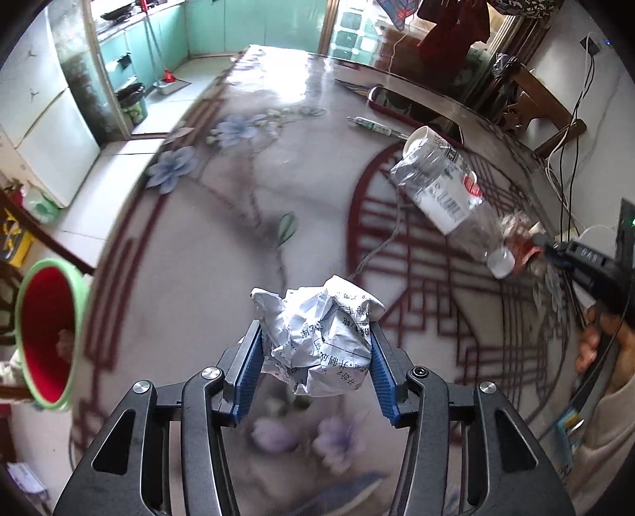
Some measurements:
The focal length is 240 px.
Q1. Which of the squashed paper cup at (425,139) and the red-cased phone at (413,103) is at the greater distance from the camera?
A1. the red-cased phone

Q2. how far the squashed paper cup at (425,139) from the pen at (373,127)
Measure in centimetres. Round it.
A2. about 8 centimeters

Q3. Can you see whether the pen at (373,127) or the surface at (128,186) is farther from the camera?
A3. the surface at (128,186)

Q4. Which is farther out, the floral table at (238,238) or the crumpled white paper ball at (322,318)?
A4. the floral table

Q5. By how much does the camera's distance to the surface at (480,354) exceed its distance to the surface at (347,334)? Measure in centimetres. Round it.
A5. about 9 centimeters

